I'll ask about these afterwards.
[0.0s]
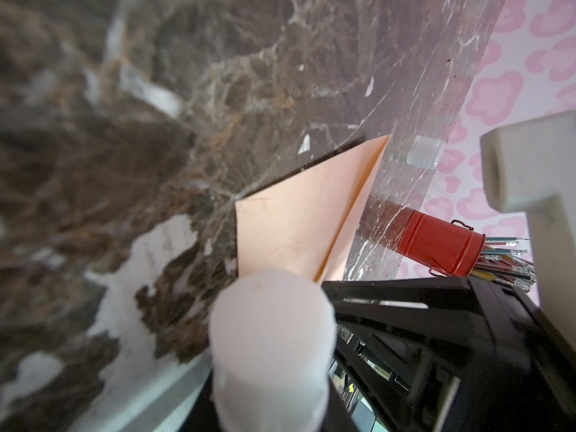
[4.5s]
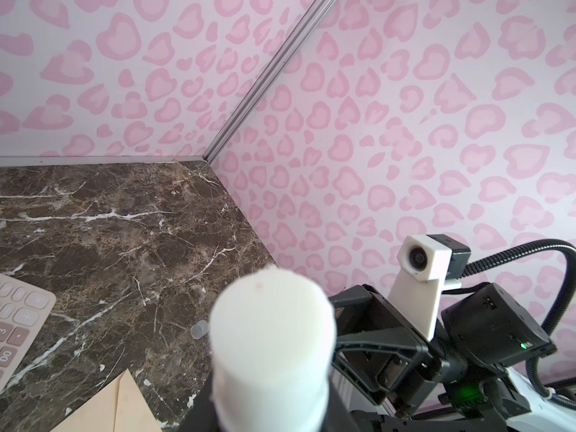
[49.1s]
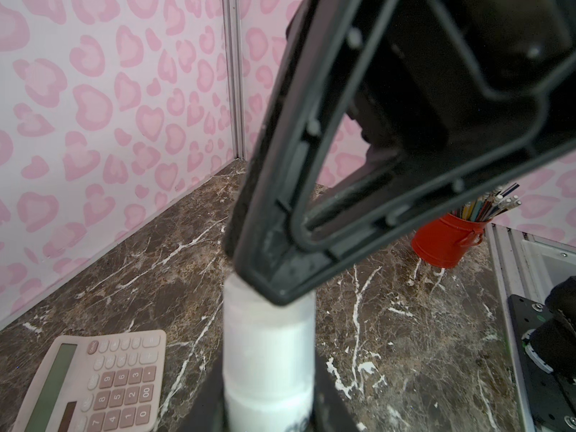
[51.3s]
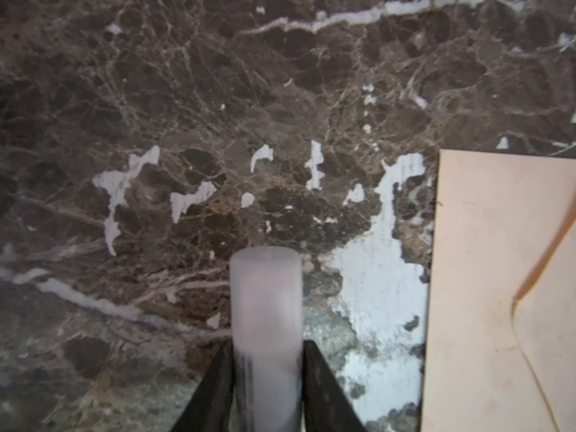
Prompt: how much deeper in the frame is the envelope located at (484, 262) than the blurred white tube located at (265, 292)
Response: ~0.057 m

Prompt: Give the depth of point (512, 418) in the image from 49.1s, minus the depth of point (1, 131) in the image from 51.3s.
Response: 0.262 m

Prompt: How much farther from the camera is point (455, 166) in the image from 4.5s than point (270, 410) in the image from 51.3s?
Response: 0.546 m

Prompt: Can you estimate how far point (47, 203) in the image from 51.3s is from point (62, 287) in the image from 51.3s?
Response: ~0.031 m

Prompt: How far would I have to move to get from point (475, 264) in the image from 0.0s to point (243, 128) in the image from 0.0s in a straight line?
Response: ~0.510 m

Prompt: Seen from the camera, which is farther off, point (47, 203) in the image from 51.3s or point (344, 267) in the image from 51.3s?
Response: point (344, 267) in the image from 51.3s

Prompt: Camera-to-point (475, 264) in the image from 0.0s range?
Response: ~0.440 m

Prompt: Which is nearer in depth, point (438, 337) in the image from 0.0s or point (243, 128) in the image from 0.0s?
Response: point (243, 128) in the image from 0.0s

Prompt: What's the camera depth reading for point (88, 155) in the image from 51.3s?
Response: ~0.086 m

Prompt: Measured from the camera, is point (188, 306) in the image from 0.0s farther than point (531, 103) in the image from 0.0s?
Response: no

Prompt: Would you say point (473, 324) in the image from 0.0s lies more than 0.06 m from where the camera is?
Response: yes

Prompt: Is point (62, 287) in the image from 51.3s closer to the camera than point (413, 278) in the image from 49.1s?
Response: yes

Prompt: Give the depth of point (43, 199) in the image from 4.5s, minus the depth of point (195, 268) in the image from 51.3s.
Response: 0.277 m

